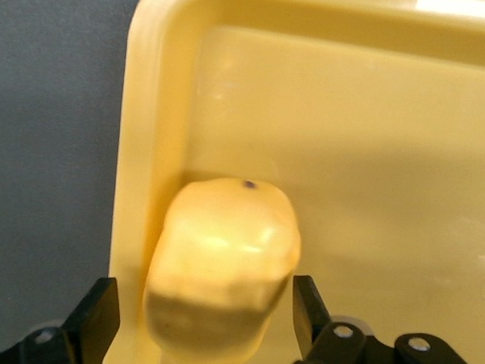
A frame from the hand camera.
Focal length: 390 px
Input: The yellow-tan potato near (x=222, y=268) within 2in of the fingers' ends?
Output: yes
